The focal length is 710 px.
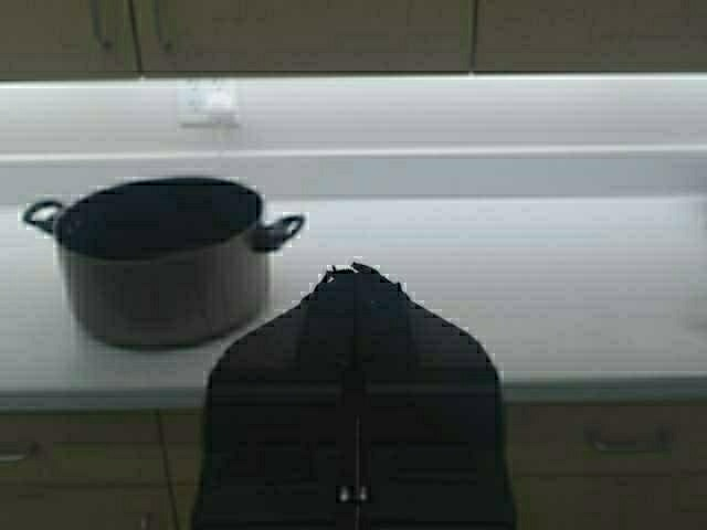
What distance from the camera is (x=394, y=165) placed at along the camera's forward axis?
1.153m

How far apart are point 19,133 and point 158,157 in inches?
9.26

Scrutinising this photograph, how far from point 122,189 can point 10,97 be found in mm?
377

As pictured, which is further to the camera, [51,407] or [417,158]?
[417,158]

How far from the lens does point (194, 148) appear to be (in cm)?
116.1

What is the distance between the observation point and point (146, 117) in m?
1.141

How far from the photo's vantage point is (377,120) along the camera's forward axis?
3.724ft

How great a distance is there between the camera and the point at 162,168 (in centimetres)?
115.7

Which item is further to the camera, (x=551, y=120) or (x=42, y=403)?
(x=551, y=120)

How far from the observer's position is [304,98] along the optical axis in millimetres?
1123

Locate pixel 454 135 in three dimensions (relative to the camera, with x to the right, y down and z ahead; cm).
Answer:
(11.1, -17.8, 114.1)

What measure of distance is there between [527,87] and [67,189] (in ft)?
2.529

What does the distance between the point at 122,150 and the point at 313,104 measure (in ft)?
1.074

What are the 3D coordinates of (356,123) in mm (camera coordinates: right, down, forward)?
(-47, -197, 1136)

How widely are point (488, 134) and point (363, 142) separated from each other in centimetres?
20.1

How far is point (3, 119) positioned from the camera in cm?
115.0

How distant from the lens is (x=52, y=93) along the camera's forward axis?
113.1cm

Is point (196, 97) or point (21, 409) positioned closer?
point (21, 409)

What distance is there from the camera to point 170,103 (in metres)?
1.130

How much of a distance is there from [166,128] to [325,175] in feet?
0.877

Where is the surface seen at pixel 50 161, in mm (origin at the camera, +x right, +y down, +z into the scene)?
(-546, -138, 1154)
